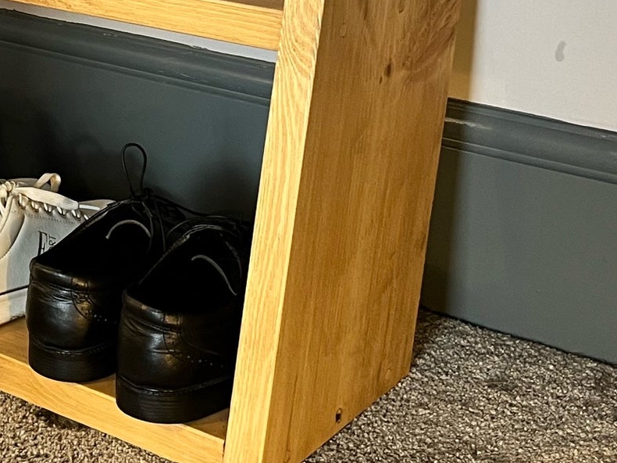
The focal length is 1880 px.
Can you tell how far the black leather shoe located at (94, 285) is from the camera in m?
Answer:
1.34 m
